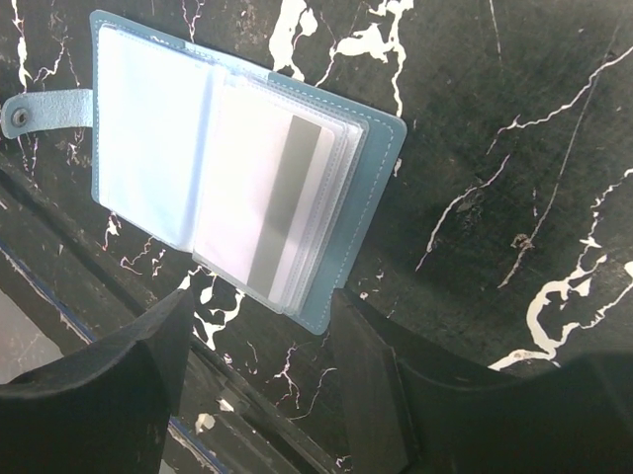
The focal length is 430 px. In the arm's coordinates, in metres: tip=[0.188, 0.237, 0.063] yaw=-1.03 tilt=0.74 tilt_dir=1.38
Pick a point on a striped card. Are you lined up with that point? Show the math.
Striped card: pixel (272, 207)
Going straight down, the gripper lands at: (316, 254)
Error right in the picture ≈ -0.021 m
Error up in the picture ≈ 0.017 m
Picture right, in the arm's axes = (cos(yaw), sin(yaw)) = (cos(-1.03), sin(-1.03)) = (0.515, -0.857)
Picture up, in the arm's axes = (-sin(yaw), cos(yaw)) = (0.857, 0.515)
Move = error right * picture right + error up * picture up = -0.021 * (0.515, -0.857) + 0.017 * (0.857, 0.515) = (0.004, 0.027) m
Target = tip + move = (0.188, 0.237) + (0.004, 0.027) = (0.192, 0.264) m
Length of the move = sqrt(0.004^2 + 0.027^2) = 0.027 m
Lined up (within 0.02 m)? 0.027 >= 0.02, so no
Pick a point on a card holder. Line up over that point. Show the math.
Card holder: pixel (243, 197)
Going straight down, the gripper lands at: (316, 254)
Error right in the picture ≈ -0.036 m
Error up in the picture ≈ 0.019 m
Picture right, in the arm's axes = (cos(yaw), sin(yaw)) = (cos(-1.03), sin(-1.03)) = (0.515, -0.857)
Picture up, in the arm's axes = (-sin(yaw), cos(yaw)) = (0.857, 0.515)
Move = error right * picture right + error up * picture up = -0.036 * (0.515, -0.857) + 0.019 * (0.857, 0.515) = (-0.002, 0.041) m
Target = tip + move = (0.188, 0.237) + (-0.002, 0.041) = (0.186, 0.278) m
Length of the move = sqrt((-0.002)^2 + 0.041^2) = 0.041 m
Lined up to begin with (within 0.02 m)? 0.041 >= 0.02, so no
